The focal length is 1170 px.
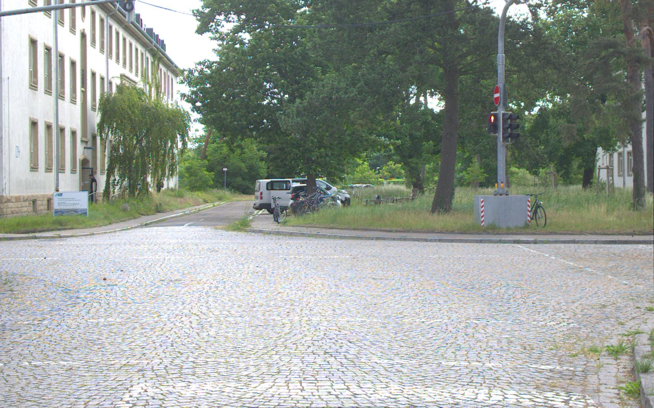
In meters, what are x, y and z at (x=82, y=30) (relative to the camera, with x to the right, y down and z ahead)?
(-12.07, -8.41, 58.11)

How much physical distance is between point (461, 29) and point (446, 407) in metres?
32.9

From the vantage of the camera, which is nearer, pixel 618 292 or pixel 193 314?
pixel 193 314

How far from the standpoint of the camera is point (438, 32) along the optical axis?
38187 millimetres

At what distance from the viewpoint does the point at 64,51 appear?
177ft

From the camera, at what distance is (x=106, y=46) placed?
65.2 metres

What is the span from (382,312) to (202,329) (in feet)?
8.32

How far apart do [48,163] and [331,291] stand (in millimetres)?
36621

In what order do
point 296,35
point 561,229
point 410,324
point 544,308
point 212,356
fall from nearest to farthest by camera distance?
1. point 212,356
2. point 410,324
3. point 544,308
4. point 561,229
5. point 296,35

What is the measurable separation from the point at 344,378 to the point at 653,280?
1115 cm

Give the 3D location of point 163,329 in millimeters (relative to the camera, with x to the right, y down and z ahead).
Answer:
(-1647, 1315, 11906)

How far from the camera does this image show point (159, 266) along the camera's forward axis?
67.0ft

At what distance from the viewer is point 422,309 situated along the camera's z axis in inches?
545

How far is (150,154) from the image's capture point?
63.7m

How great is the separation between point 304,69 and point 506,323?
4114 cm

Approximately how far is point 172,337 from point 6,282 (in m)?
7.68

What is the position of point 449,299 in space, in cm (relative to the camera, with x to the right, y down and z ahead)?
(162, 128, 1517)

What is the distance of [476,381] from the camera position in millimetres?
9013

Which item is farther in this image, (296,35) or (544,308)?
(296,35)

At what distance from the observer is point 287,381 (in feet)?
29.0

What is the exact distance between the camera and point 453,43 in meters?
38.1

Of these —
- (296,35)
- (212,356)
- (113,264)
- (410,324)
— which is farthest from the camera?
(296,35)

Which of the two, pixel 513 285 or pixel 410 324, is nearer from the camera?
pixel 410 324
